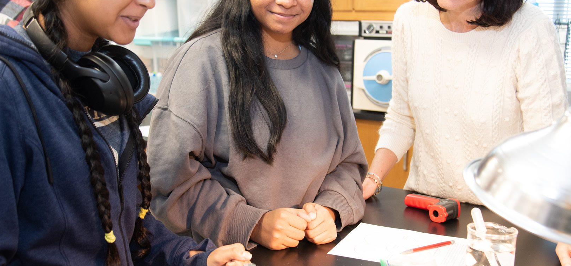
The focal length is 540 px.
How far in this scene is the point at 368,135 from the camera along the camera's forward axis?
2.92 m

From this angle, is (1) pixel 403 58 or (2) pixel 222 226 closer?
(2) pixel 222 226

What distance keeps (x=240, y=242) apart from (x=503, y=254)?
0.51 meters

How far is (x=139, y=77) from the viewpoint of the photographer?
0.93 metres

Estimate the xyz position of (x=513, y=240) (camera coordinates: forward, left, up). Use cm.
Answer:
(99, -41, -19)

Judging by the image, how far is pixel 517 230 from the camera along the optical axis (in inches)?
47.8

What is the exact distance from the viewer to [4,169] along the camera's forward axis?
70 centimetres

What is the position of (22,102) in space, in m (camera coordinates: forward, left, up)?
(0.74, 0.36, 0.04)

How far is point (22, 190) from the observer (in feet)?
2.49

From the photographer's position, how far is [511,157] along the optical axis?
1.71ft

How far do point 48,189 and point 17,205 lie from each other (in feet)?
0.15

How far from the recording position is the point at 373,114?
2.87m

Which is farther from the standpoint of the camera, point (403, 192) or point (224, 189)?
point (403, 192)

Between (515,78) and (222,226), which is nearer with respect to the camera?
(222,226)

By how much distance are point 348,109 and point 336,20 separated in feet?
5.79

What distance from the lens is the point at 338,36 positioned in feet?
10.3

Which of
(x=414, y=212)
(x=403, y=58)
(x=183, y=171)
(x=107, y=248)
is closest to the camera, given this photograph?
(x=107, y=248)

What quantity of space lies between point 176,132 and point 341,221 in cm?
43

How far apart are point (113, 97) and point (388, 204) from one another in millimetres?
866

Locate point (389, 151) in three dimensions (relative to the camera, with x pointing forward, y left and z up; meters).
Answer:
(1.65, -0.31, -0.06)

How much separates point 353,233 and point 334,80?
40cm

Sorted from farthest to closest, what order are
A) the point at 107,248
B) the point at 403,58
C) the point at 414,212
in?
1. the point at 403,58
2. the point at 414,212
3. the point at 107,248

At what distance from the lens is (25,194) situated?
0.76 metres
